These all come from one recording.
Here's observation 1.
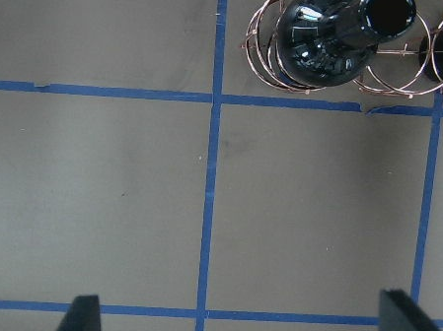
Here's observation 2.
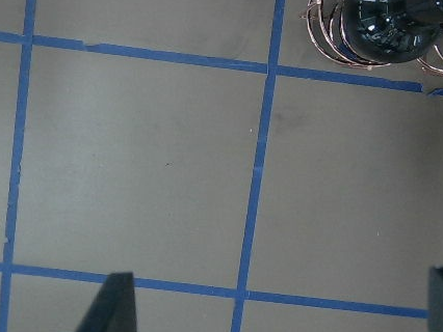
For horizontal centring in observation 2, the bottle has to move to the left.
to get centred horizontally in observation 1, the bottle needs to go left.
